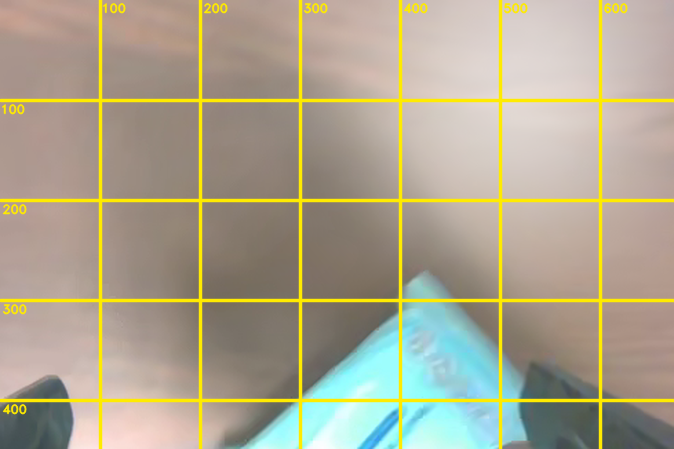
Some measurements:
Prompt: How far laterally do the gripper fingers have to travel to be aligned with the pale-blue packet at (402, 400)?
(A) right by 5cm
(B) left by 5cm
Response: A

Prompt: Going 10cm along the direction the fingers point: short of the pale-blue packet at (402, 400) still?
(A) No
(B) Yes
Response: A

